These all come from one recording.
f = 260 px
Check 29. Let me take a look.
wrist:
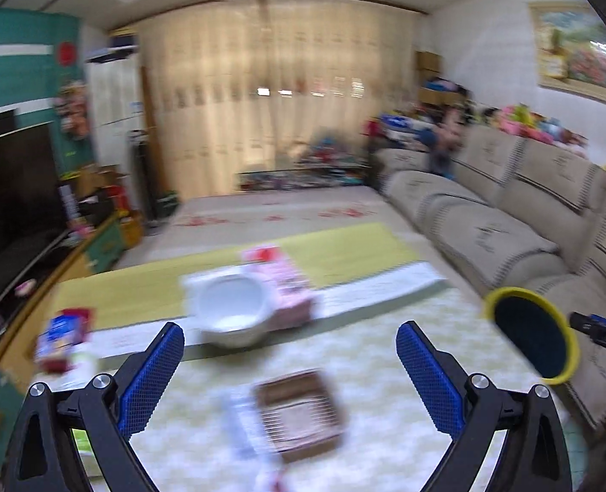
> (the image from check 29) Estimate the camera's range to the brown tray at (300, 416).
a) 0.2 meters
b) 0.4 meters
a) 0.2 meters
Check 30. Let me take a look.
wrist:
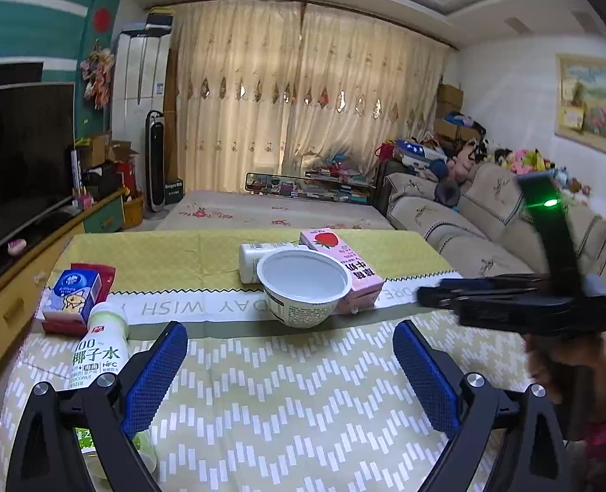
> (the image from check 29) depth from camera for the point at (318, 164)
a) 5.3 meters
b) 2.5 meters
b) 2.5 meters
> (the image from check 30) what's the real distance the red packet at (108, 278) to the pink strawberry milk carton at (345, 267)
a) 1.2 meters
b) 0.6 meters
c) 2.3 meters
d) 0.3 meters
d) 0.3 meters
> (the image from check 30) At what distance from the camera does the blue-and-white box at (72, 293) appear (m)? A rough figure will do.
0.2 meters
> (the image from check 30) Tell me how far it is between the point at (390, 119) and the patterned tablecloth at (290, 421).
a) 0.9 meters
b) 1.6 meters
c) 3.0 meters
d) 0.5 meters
c) 3.0 meters
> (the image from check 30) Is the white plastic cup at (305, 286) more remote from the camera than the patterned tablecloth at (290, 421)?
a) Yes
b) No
a) Yes
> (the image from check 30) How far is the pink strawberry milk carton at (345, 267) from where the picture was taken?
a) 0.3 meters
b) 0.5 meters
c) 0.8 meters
a) 0.3 meters
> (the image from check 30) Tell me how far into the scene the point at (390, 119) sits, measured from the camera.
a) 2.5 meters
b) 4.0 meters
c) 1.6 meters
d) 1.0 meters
a) 2.5 meters
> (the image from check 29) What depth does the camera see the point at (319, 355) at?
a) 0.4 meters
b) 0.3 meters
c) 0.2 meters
b) 0.3 meters
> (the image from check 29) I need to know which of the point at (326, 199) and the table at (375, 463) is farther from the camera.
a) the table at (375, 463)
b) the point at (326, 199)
b) the point at (326, 199)
